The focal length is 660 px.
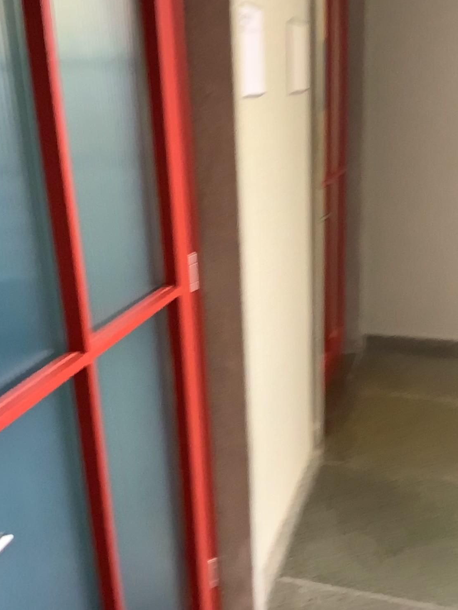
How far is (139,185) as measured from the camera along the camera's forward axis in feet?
4.66

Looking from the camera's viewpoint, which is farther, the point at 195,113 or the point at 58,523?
the point at 195,113

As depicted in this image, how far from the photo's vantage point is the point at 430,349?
3.88 metres

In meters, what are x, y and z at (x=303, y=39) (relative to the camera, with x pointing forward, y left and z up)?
(2.23, -0.25, 0.90)

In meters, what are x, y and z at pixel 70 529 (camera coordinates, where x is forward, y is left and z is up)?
(1.19, 0.28, -0.40)

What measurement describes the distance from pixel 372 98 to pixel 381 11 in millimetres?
436

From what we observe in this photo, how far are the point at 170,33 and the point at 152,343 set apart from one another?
28.3 inches

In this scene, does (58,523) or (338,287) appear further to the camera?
(338,287)

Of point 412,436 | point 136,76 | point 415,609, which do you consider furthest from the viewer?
point 412,436

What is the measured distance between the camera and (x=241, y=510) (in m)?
1.83

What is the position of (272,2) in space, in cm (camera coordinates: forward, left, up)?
(195, -13, 89)

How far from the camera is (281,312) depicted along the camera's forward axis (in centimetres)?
222

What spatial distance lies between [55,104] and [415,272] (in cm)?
316

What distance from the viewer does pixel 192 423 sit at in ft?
5.48

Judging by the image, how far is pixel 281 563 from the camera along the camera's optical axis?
221cm

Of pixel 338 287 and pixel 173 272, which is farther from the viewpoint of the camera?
pixel 338 287

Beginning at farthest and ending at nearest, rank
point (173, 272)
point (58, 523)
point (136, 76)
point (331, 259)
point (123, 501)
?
point (331, 259) > point (123, 501) > point (173, 272) > point (136, 76) > point (58, 523)

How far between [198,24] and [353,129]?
7.72 ft

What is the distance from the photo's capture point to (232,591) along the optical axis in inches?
75.8

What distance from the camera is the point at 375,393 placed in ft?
11.3

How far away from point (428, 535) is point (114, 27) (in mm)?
1913

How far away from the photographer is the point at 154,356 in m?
1.61

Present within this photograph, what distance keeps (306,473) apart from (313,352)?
51 centimetres
